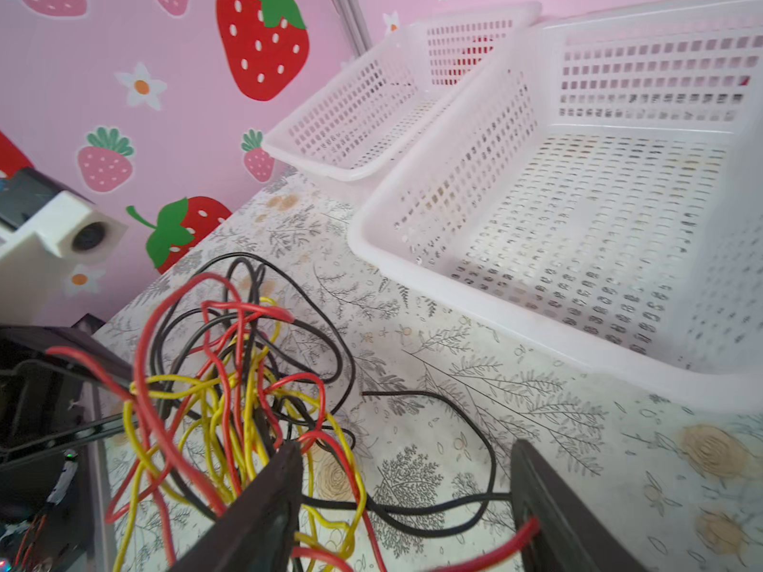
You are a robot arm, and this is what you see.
How much farther forward along the tool axis is the white perforated plastic basket @ (621, 202) than the fingertips in cm?
24.0
teleop check: sideways distance from claw to the white perforated plastic basket @ (621, 202) in cm?
right 20.8
in gripper frame, up/down to the white perforated plastic basket @ (621, 202) in cm?
up 0.9
